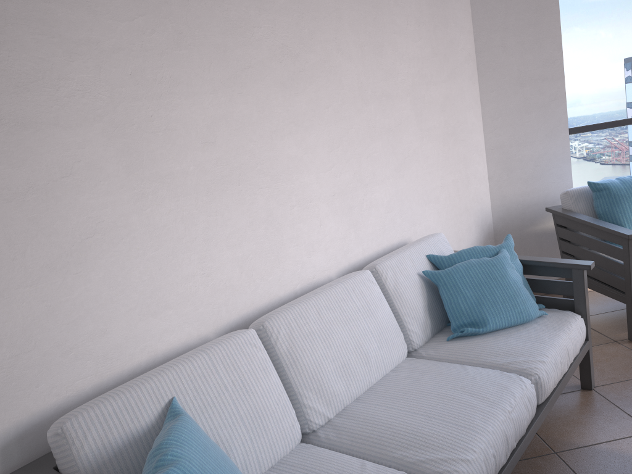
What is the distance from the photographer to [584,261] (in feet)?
7.98

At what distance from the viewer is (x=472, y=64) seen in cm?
348

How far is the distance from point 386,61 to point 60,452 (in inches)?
86.0

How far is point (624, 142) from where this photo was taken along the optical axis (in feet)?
13.4

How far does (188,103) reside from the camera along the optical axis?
1768 mm

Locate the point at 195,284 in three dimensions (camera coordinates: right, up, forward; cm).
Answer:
(-39, -15, 178)

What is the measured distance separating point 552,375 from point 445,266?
665 millimetres

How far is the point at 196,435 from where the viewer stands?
1.31 meters

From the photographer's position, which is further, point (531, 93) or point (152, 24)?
point (531, 93)

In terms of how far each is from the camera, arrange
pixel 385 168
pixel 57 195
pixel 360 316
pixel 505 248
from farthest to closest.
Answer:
pixel 385 168, pixel 505 248, pixel 360 316, pixel 57 195

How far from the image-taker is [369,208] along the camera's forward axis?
2564mm

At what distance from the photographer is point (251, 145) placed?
198 cm

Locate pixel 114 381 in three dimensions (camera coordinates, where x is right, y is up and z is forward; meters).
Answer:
(-0.57, -0.41, 1.56)

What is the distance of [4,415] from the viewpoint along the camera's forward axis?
1334 millimetres

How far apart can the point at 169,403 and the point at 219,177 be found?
771 mm

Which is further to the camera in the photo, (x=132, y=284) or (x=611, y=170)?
(x=611, y=170)

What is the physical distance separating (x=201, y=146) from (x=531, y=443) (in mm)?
1708

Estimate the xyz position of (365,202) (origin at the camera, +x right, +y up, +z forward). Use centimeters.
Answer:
(23, 16, 254)

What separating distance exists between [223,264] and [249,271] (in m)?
0.12

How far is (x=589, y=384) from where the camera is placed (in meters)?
2.49

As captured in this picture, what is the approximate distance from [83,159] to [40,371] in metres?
0.57

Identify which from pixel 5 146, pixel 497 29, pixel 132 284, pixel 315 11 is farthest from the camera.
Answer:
pixel 497 29

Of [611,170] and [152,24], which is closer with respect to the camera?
[152,24]
